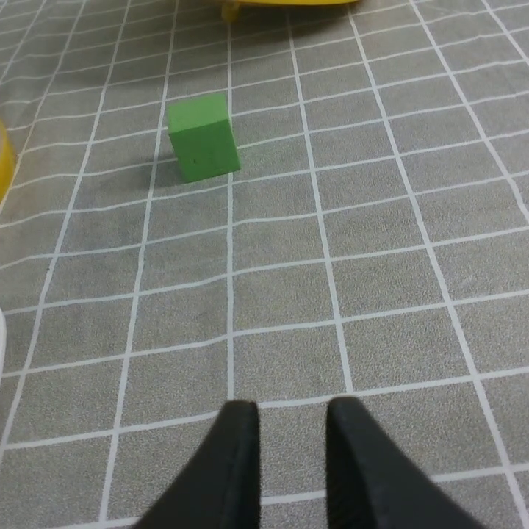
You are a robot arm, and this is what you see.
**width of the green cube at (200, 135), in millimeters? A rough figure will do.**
36

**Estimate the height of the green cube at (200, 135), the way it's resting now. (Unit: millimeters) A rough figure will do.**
35

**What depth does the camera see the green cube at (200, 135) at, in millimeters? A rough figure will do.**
382

